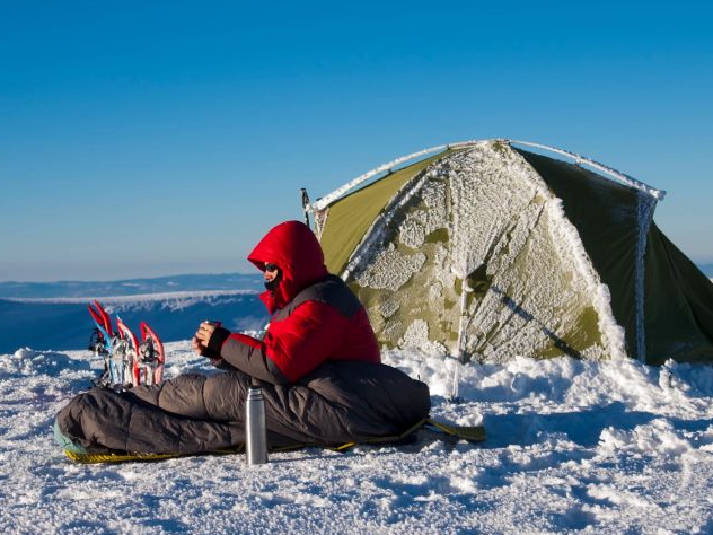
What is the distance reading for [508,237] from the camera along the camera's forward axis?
826 centimetres

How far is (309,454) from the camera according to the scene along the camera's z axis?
16.1ft

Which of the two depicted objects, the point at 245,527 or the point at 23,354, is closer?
the point at 245,527

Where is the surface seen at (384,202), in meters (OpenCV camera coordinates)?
(0.32, -0.76, 8.88)

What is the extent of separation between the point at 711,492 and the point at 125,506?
3109 mm

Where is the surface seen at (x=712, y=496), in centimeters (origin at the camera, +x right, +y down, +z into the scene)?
(189, 121, 405)

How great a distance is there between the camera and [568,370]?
7393 mm

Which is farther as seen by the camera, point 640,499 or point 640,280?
point 640,280

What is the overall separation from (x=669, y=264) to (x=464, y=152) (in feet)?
8.74

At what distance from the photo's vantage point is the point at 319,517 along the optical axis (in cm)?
362

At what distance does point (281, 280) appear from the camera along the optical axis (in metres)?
5.08

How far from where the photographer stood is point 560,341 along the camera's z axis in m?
7.88

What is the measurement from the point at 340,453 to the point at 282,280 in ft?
3.95

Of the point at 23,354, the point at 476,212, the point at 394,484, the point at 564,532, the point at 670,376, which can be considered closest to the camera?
the point at 564,532

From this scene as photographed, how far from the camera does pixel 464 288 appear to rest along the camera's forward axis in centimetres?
811

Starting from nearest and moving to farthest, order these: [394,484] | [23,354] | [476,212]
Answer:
[394,484], [476,212], [23,354]

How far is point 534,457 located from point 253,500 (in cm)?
185

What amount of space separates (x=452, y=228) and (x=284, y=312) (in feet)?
12.9

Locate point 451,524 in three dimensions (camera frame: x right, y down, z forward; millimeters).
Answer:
(449, 1212, 3553)

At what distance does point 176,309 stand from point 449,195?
39081 millimetres

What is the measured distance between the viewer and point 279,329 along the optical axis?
4798 mm

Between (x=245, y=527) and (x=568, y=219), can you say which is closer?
(x=245, y=527)

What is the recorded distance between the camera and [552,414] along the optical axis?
20.0ft
